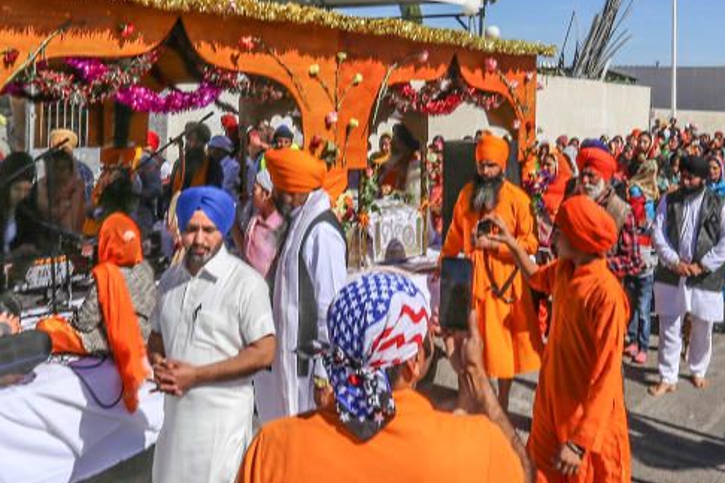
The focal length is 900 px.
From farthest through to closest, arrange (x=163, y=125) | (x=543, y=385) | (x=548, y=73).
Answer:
(x=548, y=73), (x=163, y=125), (x=543, y=385)

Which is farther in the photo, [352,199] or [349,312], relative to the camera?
[352,199]

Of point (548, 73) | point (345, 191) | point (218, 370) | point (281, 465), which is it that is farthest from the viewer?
point (548, 73)

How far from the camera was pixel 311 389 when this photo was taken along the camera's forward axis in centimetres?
447

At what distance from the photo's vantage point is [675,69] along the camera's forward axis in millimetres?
30086

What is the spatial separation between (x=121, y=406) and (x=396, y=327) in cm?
309

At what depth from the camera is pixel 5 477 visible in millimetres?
4073

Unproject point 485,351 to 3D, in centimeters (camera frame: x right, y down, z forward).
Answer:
(74, 67, 580)

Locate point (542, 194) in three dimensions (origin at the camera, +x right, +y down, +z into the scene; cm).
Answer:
(195, -53, 1039)

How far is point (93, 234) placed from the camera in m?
8.13

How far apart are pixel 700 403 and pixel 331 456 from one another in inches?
252

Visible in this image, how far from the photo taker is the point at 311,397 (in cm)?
452

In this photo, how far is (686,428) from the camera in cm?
704

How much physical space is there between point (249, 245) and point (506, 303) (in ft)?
5.51

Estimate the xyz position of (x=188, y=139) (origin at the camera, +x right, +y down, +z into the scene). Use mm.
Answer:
(-2101, -1237, 10690)

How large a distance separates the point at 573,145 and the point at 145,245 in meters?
13.7

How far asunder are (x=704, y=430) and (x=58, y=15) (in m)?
5.37

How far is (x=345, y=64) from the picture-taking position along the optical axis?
7628mm

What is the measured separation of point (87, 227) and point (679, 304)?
5.24 meters

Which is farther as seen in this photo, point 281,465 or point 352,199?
point 352,199

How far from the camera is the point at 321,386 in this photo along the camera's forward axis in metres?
2.05

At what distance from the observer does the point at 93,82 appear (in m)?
7.28
